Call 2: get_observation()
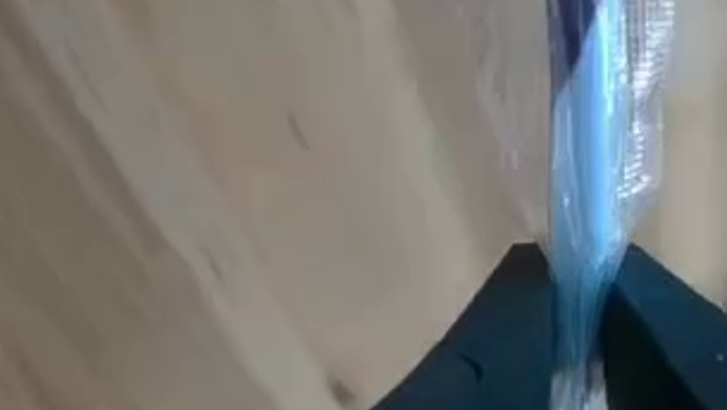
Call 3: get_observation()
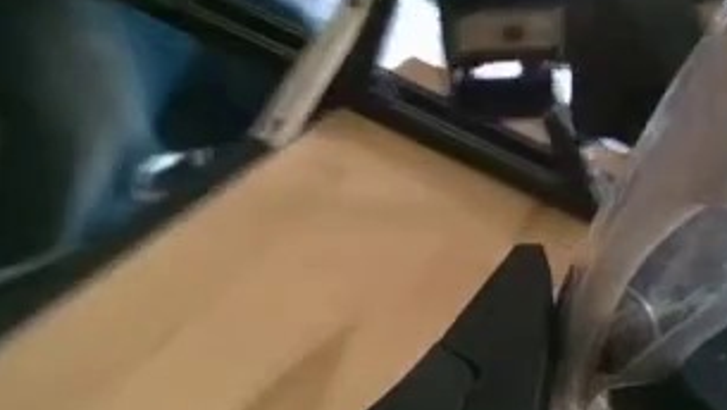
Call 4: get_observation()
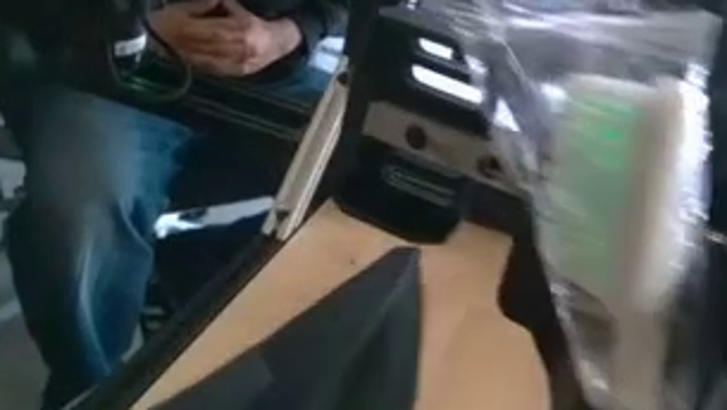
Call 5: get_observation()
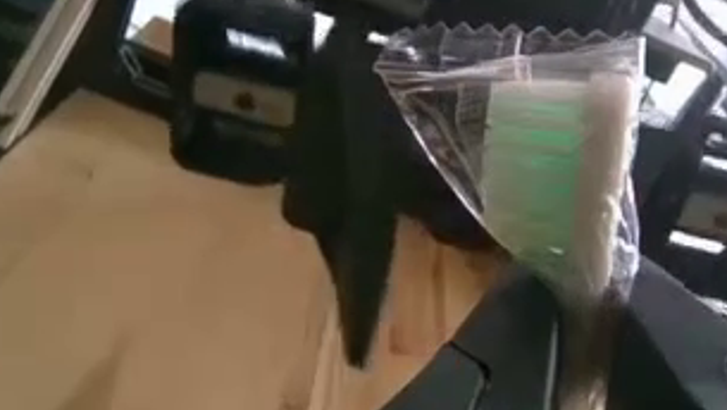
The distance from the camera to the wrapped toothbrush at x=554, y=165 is 9 cm.
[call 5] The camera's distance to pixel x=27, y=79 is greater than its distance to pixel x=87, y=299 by 9 cm.
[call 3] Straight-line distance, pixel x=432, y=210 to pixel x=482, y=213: 5 cm.
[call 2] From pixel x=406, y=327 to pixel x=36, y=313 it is 9 cm.
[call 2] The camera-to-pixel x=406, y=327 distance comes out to 21 cm.
